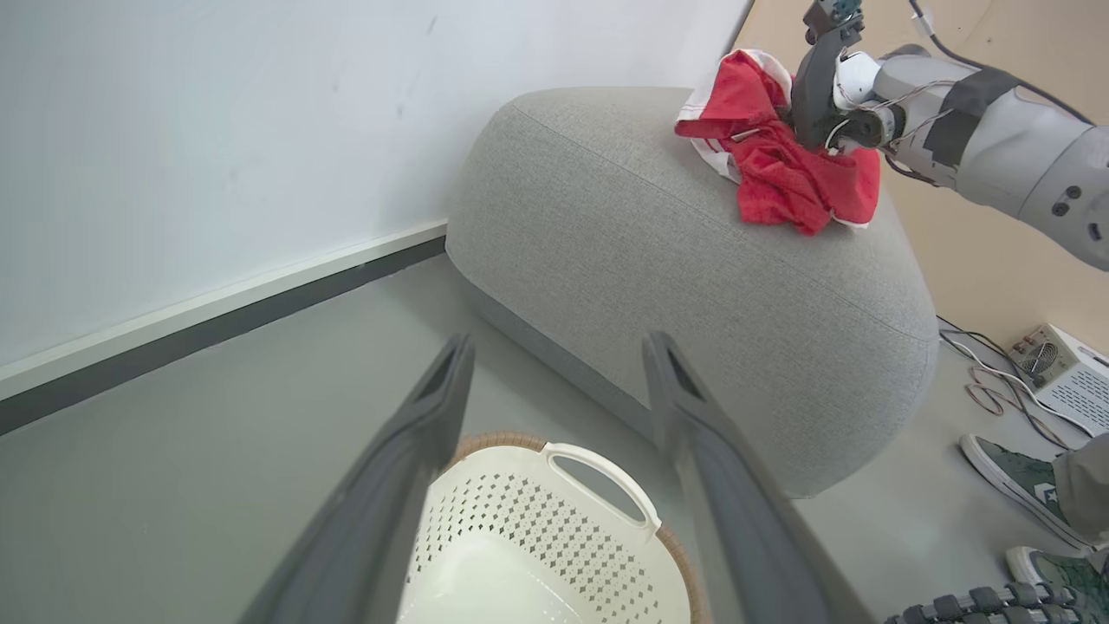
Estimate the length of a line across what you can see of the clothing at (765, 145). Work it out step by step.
True span ≈ 20.9 cm
Opposite edges: (701, 86), (852, 225)
Span in the image = sqrt((852 - 701)^2 + (225 - 86)^2) = 205 px
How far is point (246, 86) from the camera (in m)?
0.351
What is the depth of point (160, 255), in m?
0.372
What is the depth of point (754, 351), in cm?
39.9
